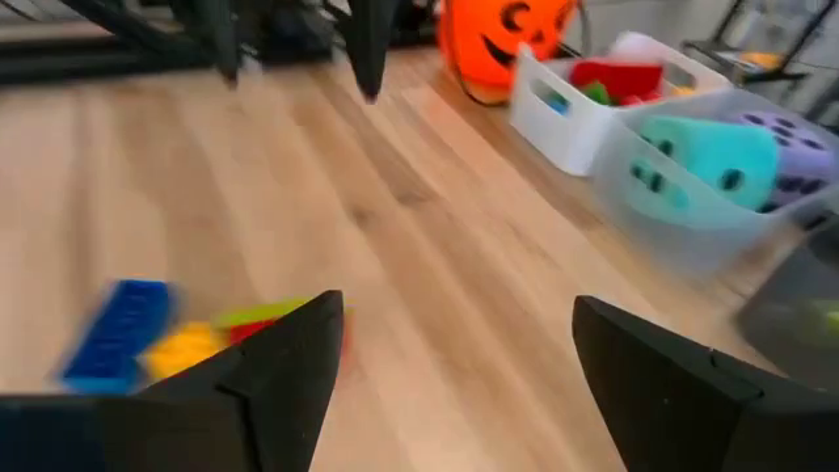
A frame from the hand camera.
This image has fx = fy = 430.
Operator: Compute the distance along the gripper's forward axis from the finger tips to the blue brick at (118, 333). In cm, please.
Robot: 10.3 cm.
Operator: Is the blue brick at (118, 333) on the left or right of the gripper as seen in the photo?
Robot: Left.
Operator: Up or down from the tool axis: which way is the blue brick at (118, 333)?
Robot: Down.
